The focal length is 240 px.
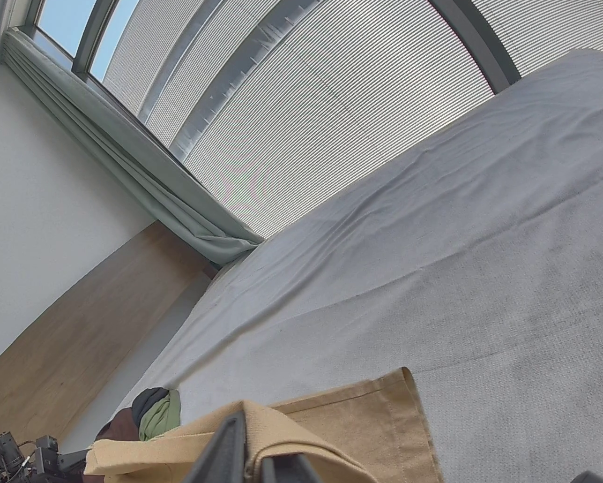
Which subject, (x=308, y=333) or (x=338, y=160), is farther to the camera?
(x=338, y=160)

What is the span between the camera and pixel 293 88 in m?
0.943

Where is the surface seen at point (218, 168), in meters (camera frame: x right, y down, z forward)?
(-0.389, -0.367, 1.138)

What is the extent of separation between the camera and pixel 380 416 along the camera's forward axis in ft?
0.578

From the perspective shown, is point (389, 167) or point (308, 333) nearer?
point (308, 333)

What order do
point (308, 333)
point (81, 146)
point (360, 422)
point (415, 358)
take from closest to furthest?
point (360, 422)
point (415, 358)
point (308, 333)
point (81, 146)

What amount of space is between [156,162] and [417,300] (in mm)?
1238

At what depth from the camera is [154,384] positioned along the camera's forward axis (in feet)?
1.845

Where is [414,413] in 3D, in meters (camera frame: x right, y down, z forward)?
(0.099, 0.132, 0.162)

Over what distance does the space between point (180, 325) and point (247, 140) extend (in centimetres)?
92.8

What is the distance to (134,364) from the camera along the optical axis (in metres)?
0.770

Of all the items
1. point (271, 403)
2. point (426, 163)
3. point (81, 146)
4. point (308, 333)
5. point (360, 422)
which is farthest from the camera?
point (81, 146)

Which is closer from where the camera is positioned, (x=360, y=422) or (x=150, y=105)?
(x=360, y=422)

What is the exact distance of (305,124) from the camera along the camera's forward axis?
100.6 centimetres

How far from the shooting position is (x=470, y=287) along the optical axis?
0.241m

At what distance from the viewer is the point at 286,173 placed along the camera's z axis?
3.673 feet

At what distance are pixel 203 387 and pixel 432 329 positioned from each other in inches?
17.06

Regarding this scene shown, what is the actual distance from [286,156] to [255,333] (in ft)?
2.741

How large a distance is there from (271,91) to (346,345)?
1022 mm

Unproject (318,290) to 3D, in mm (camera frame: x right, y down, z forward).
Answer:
(33, 90, 452)

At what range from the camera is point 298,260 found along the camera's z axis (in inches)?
25.91

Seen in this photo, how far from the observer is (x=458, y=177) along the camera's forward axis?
44.5 cm

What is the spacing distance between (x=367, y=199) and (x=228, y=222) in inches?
29.38
